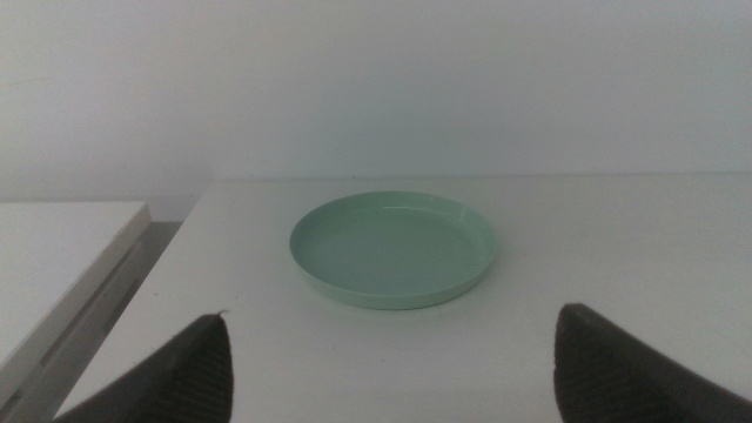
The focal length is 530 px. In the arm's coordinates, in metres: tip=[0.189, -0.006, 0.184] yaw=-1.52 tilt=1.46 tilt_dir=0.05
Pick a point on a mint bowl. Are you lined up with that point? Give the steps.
Mint bowl: at (391, 248)
Where the gripper would land if lowered straight down: below the picture
Offset right in the picture ≈ 0.010 m
Offset up in the picture ≈ 0.320 m
Picture right, in the arm's axes = (cos(yaw), sin(yaw)) = (cos(-1.52), sin(-1.52)) = (0.051, -0.999)
Picture up, in the arm's axes = (-sin(yaw), cos(yaw)) = (0.999, 0.051)
Move = offset right · picture right + offset up · picture up = 0.010 · (0.051, -0.999) + 0.320 · (0.999, 0.051) = (0.320, 0.006) m
New position = tip + move = (0.189, -0.006) + (0.320, 0.006) = (0.509, 0.000) m
Length of the move = √(0.320² + 0.006²) = 0.320 m
Lined up (within 0.02 m)? 0.320 ≥ 0.02, so no
